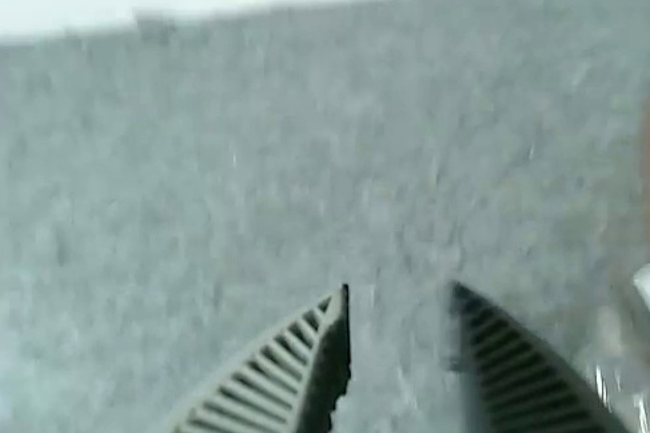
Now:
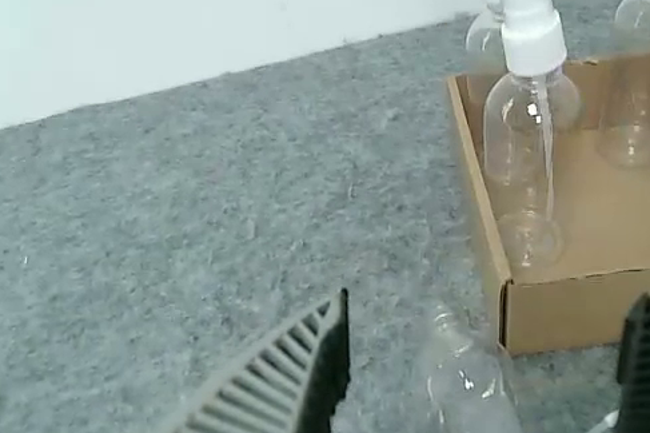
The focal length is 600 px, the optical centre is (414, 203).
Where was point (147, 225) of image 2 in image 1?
[338, 147]
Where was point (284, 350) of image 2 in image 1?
on the gripper
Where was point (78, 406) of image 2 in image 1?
[278, 310]
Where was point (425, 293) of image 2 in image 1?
[593, 278]
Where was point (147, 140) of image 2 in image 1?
[340, 55]
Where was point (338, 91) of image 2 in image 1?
[530, 32]
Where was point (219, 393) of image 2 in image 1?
on the gripper
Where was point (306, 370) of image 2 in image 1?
on the gripper
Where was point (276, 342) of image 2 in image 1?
on the gripper
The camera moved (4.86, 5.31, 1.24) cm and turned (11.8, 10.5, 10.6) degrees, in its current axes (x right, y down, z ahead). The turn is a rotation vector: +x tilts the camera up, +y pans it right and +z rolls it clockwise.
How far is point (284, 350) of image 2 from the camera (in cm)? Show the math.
Match in image 1: it moves with the camera, so can't triangulate
Depth by eye ≈ 10.3 cm
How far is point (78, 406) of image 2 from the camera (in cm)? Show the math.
Match in image 1: (278, 310)
Lens distortion: small
Corrected for the turn = (278, 310) rotated by (-11.8, -10.5, -10.6) degrees = (180, 493)
Shift in x = 180 - 78 = 102 px
Pixels from centre = 180 - 414 = -234 px
Depth = (focal length × move right - pixels from centre × move ahead) / shift = (600 × 4.86 - (-234) × 1.24) / 102 = (2916 - (-290.16)) / 102 = 3206.16 / 102 = 31.4 cm
